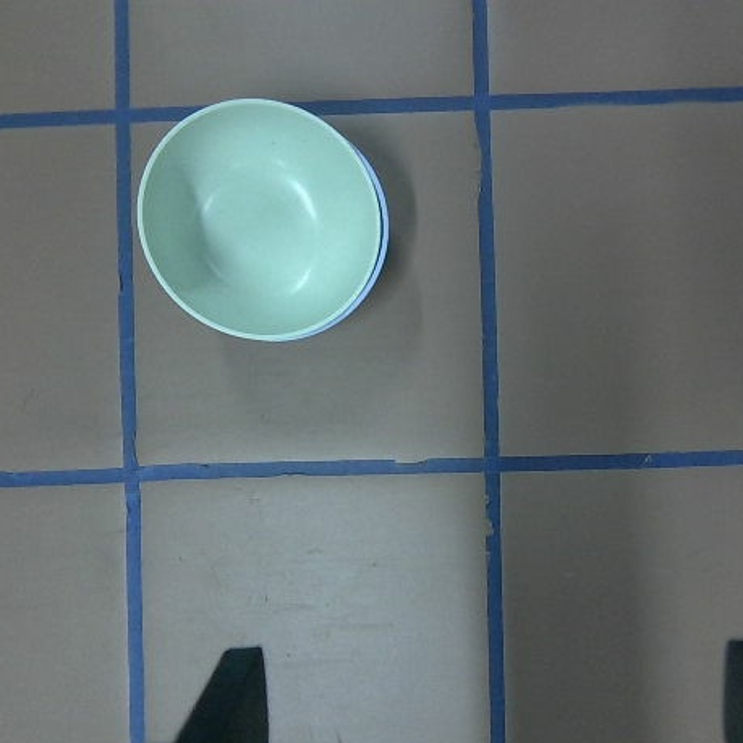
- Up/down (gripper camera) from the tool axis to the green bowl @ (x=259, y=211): Up.
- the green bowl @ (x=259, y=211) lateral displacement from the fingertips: 128 millimetres left.
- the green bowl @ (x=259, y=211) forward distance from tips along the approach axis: 349 millimetres.
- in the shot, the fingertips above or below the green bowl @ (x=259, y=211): Below.
